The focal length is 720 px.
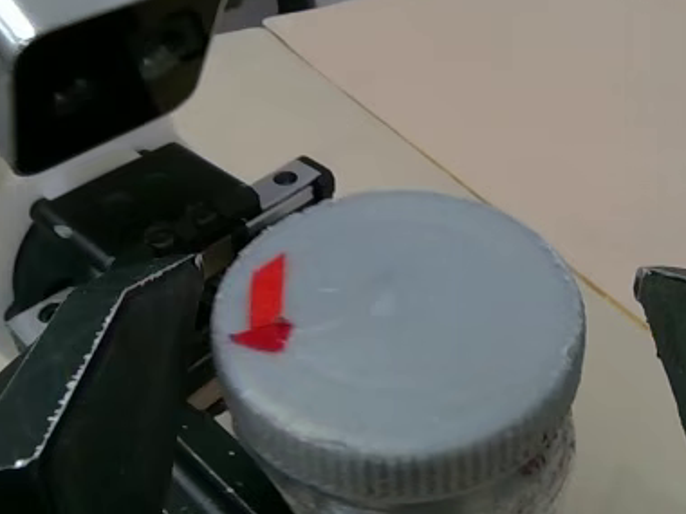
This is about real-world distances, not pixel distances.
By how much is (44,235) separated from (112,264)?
21 millimetres

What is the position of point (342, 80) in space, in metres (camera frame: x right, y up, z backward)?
(-0.001, 0.143, -0.568)

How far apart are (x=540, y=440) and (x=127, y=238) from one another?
0.09 m

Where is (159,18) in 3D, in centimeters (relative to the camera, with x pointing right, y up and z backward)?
(-3.1, 4.0, -11.8)

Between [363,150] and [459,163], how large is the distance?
0.214ft

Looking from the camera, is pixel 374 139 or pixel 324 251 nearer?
pixel 324 251

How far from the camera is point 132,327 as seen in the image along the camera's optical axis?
0.07m

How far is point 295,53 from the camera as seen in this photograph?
615mm

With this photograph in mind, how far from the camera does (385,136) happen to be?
495mm

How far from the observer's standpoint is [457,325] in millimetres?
83

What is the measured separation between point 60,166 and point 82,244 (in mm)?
20

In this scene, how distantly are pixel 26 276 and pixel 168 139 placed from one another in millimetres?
43

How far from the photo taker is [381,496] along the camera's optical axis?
82mm

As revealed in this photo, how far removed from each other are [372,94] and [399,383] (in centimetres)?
48.9

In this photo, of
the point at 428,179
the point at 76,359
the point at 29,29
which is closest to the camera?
the point at 76,359

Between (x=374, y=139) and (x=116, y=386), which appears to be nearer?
(x=116, y=386)

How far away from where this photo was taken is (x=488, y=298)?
8.7 cm

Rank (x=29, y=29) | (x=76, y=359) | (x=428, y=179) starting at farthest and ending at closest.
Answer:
1. (x=428, y=179)
2. (x=29, y=29)
3. (x=76, y=359)

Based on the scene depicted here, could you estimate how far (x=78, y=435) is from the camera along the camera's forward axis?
64 millimetres

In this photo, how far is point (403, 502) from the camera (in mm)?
83

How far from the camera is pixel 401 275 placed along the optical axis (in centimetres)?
8.8

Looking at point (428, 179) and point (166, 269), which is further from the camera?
point (428, 179)

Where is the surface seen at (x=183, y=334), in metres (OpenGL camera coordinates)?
(-0.019, -0.009, -0.088)
